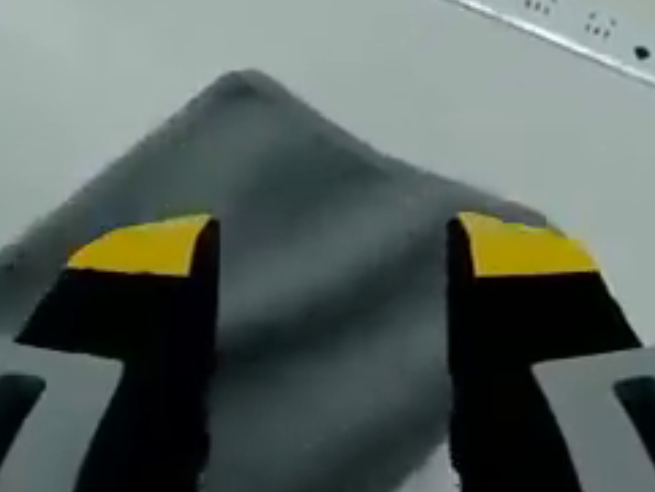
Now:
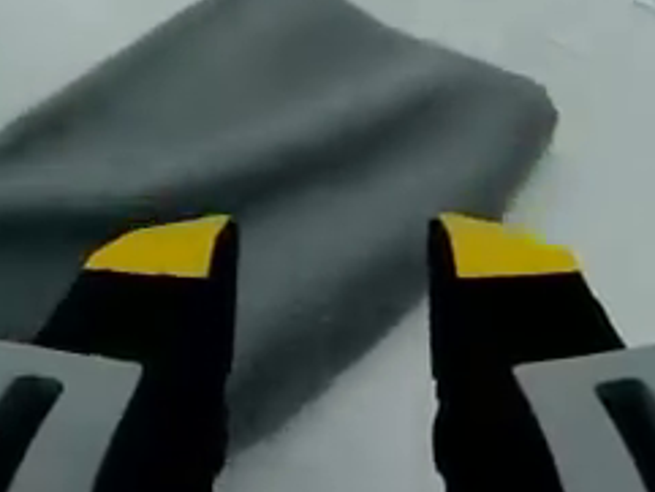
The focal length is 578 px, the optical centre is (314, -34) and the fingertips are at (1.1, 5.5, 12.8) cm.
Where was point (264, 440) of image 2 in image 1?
out of view
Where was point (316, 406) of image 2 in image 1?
out of view
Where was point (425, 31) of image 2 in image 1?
[412, 151]
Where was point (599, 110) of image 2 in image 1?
[614, 208]
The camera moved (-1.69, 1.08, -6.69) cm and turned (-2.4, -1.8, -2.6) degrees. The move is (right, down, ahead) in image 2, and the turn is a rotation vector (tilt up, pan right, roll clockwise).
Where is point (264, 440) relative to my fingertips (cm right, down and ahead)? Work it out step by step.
In image 1: out of view, so can't triangulate
Estimated depth ~ 17.9 cm
Right of the camera ~ -2.1 cm
Down from the camera ~ 19.8 cm
From the fingertips = (right, down, depth) - fingertips = (-2.1, 19.8, 17.9) - (1.1, 5.5, 12.8) = (-3.2, 14.3, 5.1) cm
Between the fingers? no
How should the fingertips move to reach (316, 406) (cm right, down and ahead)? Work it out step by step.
In image 1: out of view, so can't triangulate
Estimated depth ~ 19.2 cm
Right of the camera ~ 0.1 cm
Down from the camera ~ 18.7 cm
From the fingertips = (right, down, depth) - fingertips = (0.1, 18.7, 19.2) - (1.1, 5.5, 12.8) = (-1.0, 13.2, 6.4) cm
Between the fingers? no
